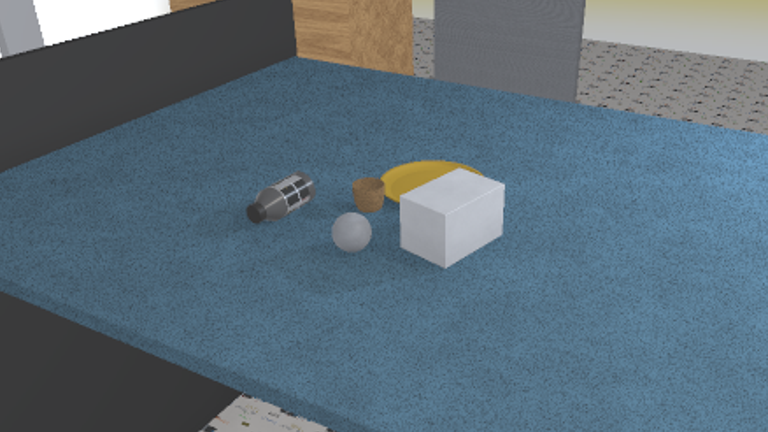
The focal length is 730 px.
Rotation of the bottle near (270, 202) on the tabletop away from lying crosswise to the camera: 55°
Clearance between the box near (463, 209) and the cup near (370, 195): 10.3 cm
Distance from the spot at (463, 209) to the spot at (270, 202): 30.7 cm
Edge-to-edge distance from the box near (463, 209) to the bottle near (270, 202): 19.4 cm
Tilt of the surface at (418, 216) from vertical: 0°
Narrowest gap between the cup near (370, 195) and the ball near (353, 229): 8.1 cm
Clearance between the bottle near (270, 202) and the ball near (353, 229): 10.8 cm
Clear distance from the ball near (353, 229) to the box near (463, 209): 4.2 cm
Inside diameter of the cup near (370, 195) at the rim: 4.9 cm
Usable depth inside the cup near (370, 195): 3.4 cm
